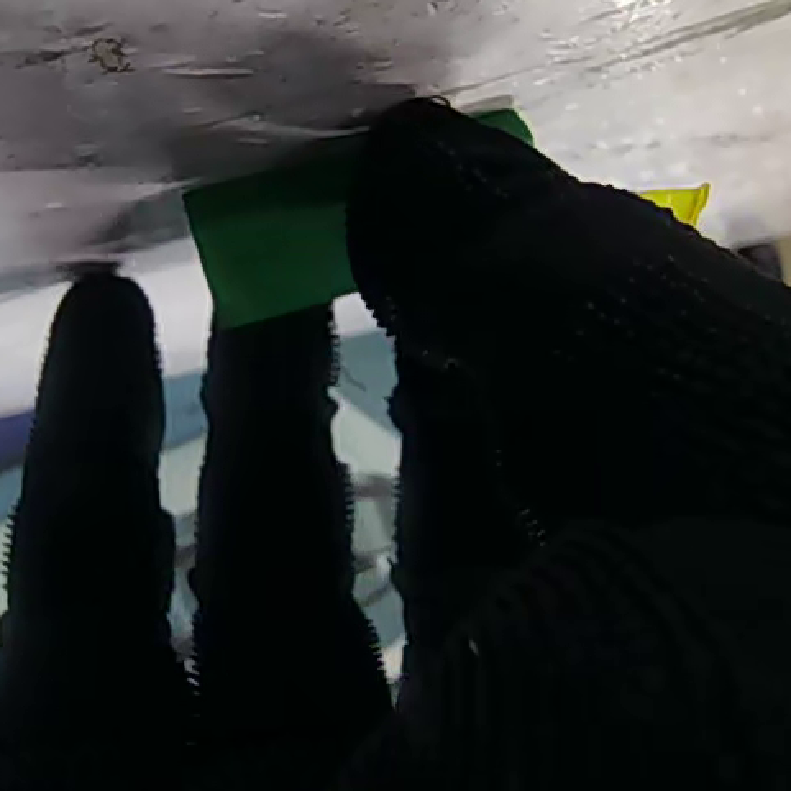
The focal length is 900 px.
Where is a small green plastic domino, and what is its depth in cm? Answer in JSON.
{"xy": [268, 246], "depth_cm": 9.7}
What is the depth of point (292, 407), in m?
0.110
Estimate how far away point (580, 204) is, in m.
0.068
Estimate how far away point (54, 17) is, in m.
0.064
